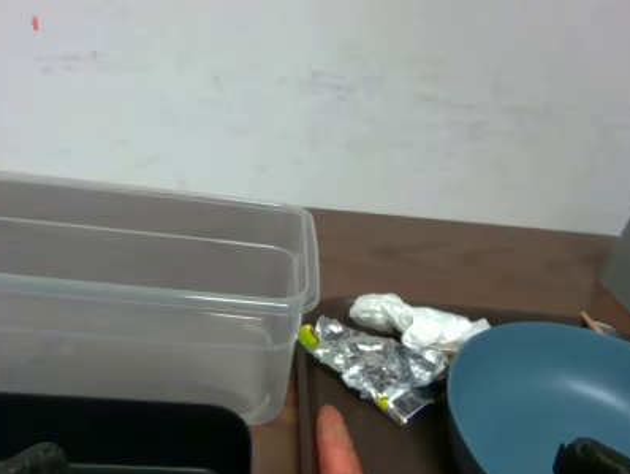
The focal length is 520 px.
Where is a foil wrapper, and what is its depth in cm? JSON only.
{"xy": [387, 370], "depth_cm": 35.0}
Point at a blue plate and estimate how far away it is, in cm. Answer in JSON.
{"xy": [553, 382], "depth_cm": 36.5}
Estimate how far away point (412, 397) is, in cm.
33.8
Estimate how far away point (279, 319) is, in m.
0.27
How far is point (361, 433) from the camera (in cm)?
31.8
